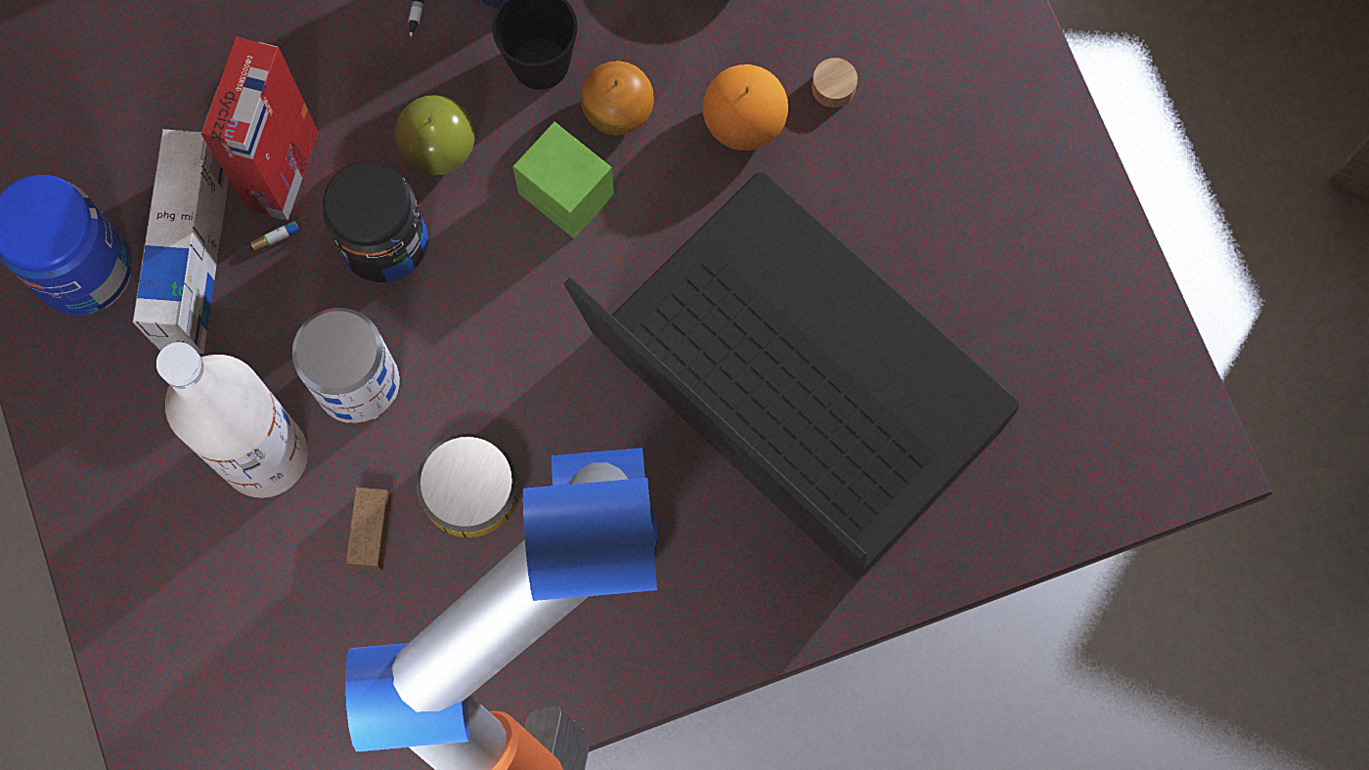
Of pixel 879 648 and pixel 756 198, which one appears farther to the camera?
pixel 879 648

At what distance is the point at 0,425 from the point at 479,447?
1.11m

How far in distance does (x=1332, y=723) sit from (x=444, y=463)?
131.7cm

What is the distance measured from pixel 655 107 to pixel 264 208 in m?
0.36

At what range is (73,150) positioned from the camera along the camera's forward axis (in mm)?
1740

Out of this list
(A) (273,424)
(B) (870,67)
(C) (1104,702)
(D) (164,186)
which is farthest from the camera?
(C) (1104,702)

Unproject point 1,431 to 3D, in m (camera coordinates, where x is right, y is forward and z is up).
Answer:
(-0.879, 2.488, -0.060)

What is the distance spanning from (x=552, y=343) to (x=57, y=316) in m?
0.44

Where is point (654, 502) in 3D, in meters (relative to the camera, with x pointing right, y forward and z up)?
(-0.026, 1.662, -0.101)

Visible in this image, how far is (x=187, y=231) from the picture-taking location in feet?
5.34

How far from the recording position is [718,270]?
5.583 ft

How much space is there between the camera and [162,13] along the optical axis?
177.5cm

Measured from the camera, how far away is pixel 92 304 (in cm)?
167.6

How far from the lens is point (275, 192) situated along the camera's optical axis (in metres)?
1.66

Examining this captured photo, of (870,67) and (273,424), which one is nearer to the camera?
(273,424)

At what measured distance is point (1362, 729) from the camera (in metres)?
2.40

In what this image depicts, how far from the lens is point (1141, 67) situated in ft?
8.61
